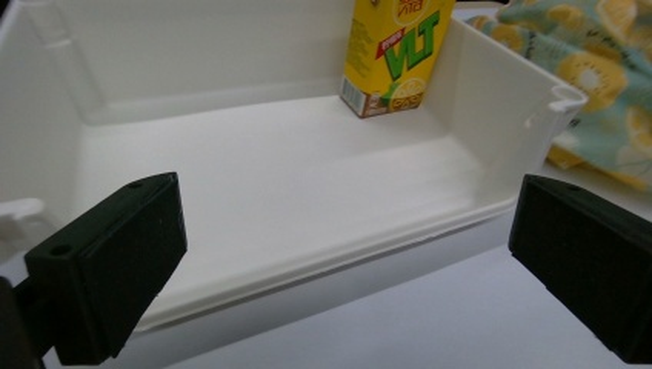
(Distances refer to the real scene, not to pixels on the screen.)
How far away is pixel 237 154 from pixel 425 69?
168 mm

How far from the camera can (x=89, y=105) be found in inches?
9.60

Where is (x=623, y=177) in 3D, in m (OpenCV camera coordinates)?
(0.214, -0.004, 0.236)

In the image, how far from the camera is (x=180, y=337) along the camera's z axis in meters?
0.148

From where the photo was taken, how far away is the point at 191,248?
0.181m

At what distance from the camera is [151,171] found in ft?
0.713

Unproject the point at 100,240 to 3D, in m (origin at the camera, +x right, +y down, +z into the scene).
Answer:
(-0.040, 0.010, 0.060)

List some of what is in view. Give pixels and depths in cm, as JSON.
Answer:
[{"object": "carton", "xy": [392, 53], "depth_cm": 25.3}]

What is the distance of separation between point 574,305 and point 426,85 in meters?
0.251

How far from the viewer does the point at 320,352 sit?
15.1 centimetres

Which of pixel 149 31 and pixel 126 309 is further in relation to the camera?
pixel 149 31

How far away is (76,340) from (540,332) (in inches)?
7.79

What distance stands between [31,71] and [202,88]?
0.118m

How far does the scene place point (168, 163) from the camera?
0.225m

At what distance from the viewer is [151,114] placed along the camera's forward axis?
0.259 metres

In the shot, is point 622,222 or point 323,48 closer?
point 622,222

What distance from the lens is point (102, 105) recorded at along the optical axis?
252mm

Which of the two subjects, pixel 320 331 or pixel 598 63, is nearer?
pixel 320 331
